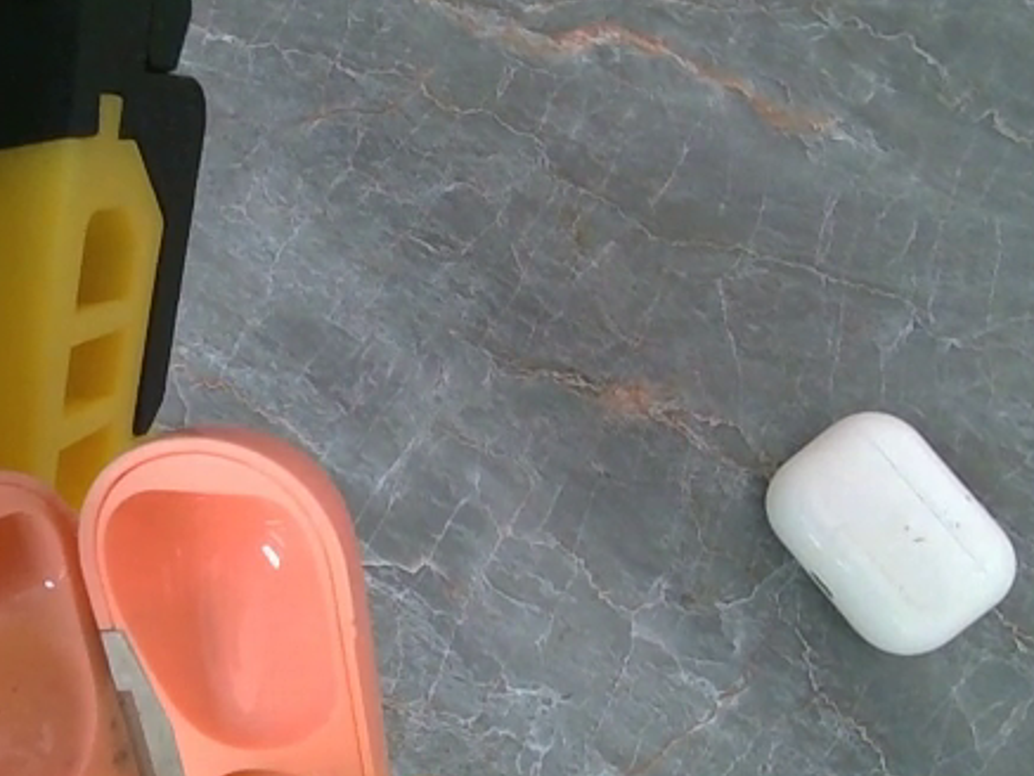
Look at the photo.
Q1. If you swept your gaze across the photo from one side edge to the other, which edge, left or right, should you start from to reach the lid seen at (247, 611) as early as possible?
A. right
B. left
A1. B.

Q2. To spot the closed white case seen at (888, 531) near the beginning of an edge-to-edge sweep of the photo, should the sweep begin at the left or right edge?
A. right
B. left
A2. A.

